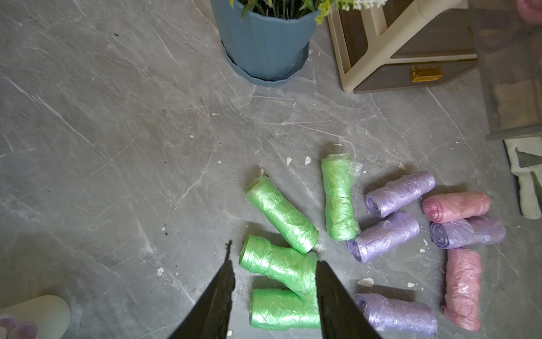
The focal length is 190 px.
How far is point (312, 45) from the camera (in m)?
0.313
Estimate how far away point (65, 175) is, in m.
0.226
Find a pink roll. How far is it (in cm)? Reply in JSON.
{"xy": [463, 266], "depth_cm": 28.3}
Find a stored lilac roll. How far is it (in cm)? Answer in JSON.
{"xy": [386, 199], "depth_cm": 26.7}
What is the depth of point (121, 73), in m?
0.251
